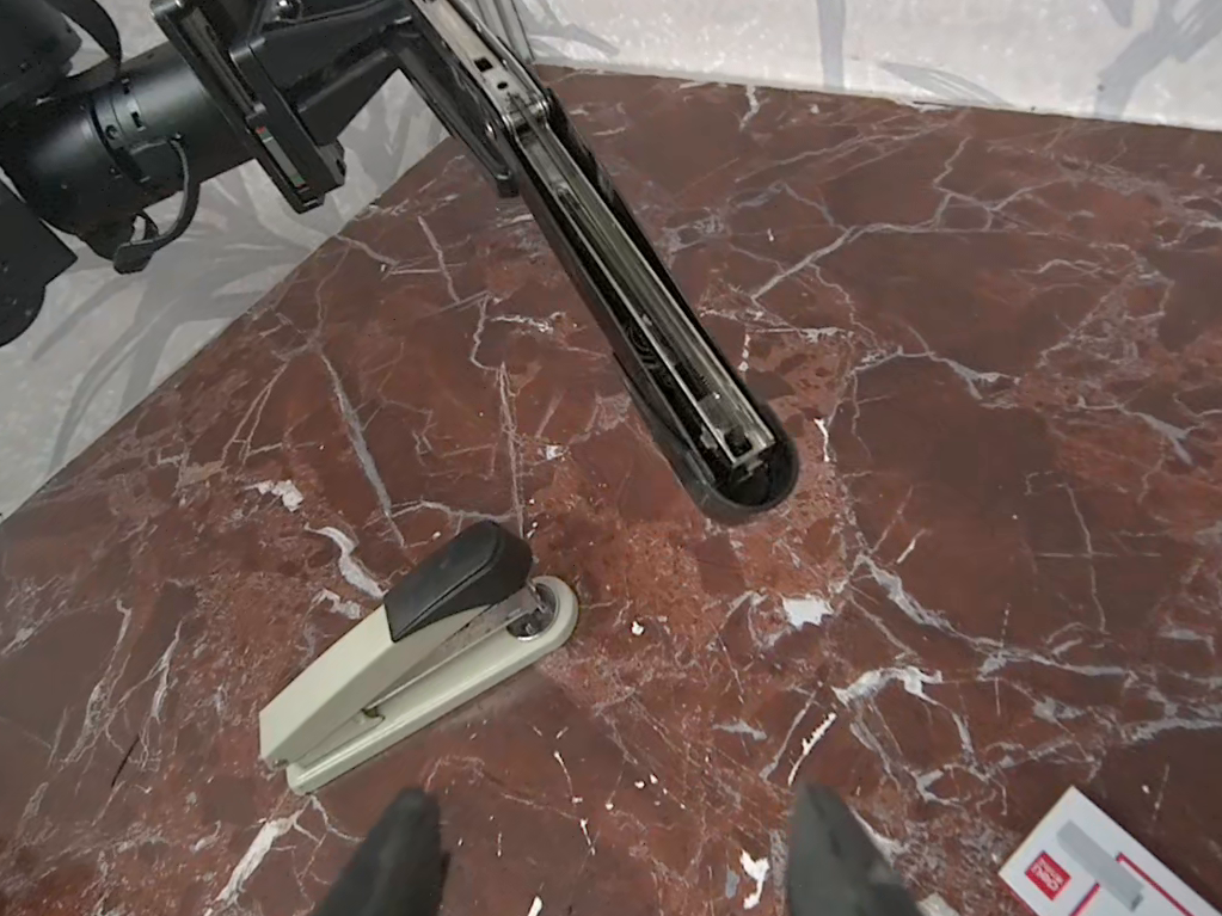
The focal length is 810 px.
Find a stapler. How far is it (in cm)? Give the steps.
Pixel: (471, 621)
Opposite edges: (262, 744), (532, 575)
Span in the image = √((532 - 262)² + (744 - 575)²) = 319 px
Physical span ≈ 14.0 cm
Depth = focal length · physical span / span in the image = 810 · 14.0 / 319 = 35.5 cm
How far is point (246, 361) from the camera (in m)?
0.65
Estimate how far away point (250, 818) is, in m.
0.38
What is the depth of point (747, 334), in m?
0.49
